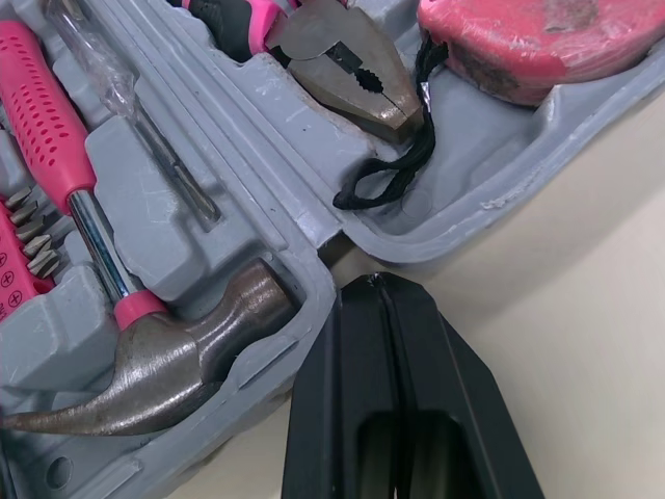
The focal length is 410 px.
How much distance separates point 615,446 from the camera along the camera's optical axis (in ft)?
0.288

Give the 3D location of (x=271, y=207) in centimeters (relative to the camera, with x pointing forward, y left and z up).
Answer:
(10.2, 1.5, 1.1)

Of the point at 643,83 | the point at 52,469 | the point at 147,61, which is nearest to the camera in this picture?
the point at 643,83

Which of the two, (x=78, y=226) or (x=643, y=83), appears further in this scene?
(x=78, y=226)

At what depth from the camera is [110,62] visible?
0.451ft

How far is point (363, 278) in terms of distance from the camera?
3.76 inches

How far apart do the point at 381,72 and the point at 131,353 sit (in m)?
0.096

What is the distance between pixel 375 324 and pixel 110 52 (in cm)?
13.7

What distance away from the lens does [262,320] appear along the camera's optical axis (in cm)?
9.5

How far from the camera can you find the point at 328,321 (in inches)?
3.22

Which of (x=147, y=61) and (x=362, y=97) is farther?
(x=147, y=61)

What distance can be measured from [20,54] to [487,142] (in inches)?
6.72

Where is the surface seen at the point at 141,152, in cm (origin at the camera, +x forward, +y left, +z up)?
(12.0, 5.7, 3.0)

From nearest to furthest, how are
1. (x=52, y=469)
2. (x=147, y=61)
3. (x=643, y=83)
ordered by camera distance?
(x=643, y=83), (x=52, y=469), (x=147, y=61)

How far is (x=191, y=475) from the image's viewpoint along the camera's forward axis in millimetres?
99

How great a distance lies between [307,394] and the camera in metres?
0.064

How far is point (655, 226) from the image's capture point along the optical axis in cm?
10.2

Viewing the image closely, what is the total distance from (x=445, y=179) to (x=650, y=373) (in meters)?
0.066

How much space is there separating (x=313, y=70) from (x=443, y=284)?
6.9 cm

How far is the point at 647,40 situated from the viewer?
0.088m

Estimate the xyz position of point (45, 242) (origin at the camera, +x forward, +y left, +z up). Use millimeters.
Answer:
(121, 86, 3)
